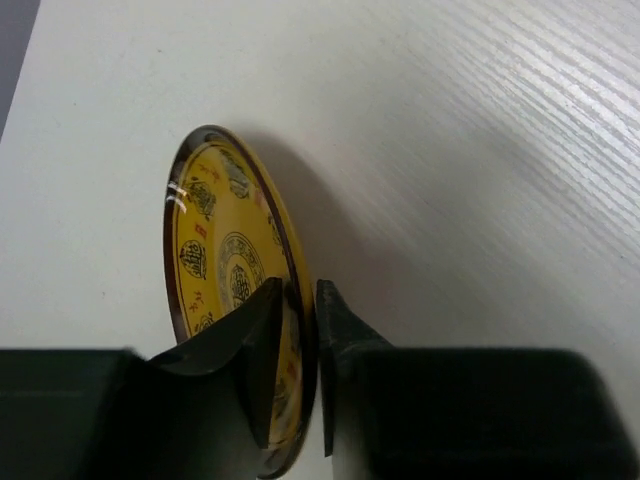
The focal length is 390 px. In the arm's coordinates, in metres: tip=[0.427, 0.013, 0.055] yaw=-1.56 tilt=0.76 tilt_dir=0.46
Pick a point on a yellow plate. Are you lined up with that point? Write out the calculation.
Yellow plate: pixel (230, 235)
Spot straight below the gripper: (337, 260)
Error right in the image ≈ -0.046 m
Error up in the image ≈ 0.012 m
Image right, in the arm's axes = (cos(yaw), sin(yaw)) = (cos(-1.56), sin(-1.56)) = (0.011, -1.000)
Image up, in the arm's axes = (-sin(yaw), cos(yaw)) = (1.000, 0.011)
Move = error right · image right + error up · image up = -0.046 · (0.011, -1.000) + 0.012 · (1.000, 0.011) = (0.011, 0.046) m
New position = tip + move = (0.427, 0.013) + (0.011, 0.046) = (0.438, 0.059) m
Length of the move = √(0.011² + 0.046²) = 0.047 m
Lined up (within 0.02 m)? 0.047 ≥ 0.02, so no
